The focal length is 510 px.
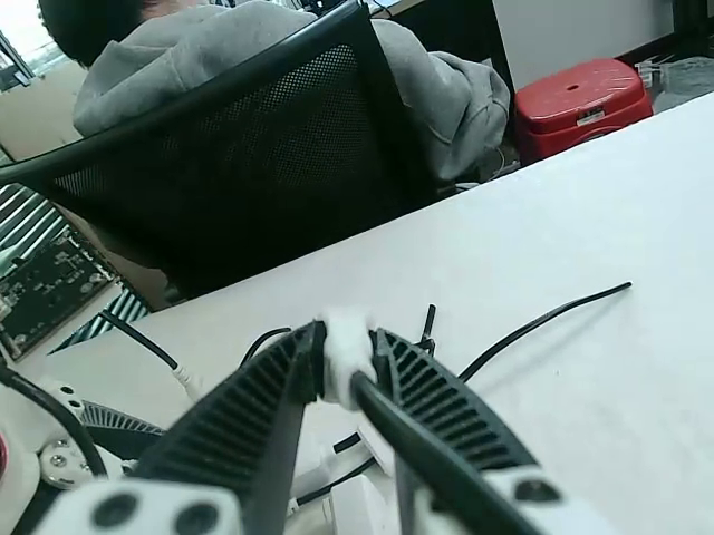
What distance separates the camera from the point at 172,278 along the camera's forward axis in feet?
2.268

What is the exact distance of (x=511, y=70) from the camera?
1224mm

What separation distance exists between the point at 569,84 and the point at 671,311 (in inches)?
30.24

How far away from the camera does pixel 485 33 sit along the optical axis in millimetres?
1147

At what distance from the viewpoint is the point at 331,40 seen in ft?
1.586

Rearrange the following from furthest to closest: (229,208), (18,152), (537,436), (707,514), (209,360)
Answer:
1. (18,152)
2. (229,208)
3. (209,360)
4. (537,436)
5. (707,514)

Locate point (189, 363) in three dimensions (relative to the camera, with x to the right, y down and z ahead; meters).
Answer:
(-0.144, 0.092, 0.452)

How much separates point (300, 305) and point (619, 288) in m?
0.249

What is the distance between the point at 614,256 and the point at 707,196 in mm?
77

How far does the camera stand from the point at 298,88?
50.3 cm

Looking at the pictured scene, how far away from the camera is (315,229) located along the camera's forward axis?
629mm

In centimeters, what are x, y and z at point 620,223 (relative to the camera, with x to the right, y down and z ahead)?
(18.8, -2.6, 35.5)

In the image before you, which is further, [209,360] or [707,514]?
[209,360]

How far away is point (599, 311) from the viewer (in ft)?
1.002

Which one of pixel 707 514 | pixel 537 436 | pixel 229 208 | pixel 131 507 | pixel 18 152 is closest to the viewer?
pixel 131 507

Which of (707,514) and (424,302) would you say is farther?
(424,302)

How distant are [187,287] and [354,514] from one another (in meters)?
0.504

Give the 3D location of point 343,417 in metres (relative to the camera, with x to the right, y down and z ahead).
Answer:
(-0.005, 0.101, 0.326)

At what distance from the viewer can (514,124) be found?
1.021m

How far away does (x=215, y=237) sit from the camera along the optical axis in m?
0.616

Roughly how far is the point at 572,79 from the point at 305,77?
656mm

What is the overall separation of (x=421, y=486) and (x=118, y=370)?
480 millimetres

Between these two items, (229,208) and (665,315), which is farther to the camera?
(229,208)
